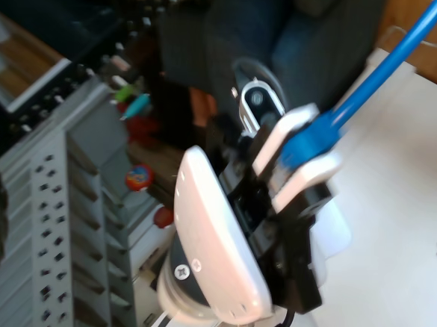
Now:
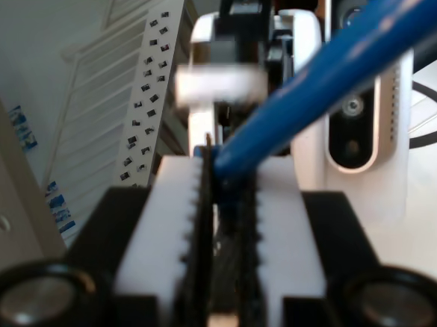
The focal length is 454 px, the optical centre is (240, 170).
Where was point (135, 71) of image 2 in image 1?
[31, 220]
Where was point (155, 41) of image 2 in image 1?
[45, 185]
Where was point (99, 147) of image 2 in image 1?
[10, 310]
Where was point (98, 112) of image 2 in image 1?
[0, 273]
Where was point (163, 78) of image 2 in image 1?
[62, 218]
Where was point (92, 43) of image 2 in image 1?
out of view
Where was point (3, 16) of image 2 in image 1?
out of view
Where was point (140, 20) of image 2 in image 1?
[25, 169]
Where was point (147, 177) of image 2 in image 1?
[71, 324]
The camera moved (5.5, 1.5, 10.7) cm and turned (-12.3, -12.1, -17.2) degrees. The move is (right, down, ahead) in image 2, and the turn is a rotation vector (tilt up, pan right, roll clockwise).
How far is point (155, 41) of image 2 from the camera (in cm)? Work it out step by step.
In image 1: (45, 185)
Lens distortion: small
Corrected for the turn = (45, 185) rotated by (12.3, 12.1, 17.2) degrees = (164, 47)
Shift in x = 164 - 155 = 9 px, too small to triangulate
Estimated depth ≈ 325.4 cm
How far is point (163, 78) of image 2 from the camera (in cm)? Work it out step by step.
In image 1: (62, 218)
Lens distortion: small
Corrected for the turn = (62, 218) rotated by (12.3, 12.1, 17.2) degrees = (172, 83)
Shift in x = 172 - 163 = 9 px, too small to triangulate
Estimated depth ≈ 324.1 cm
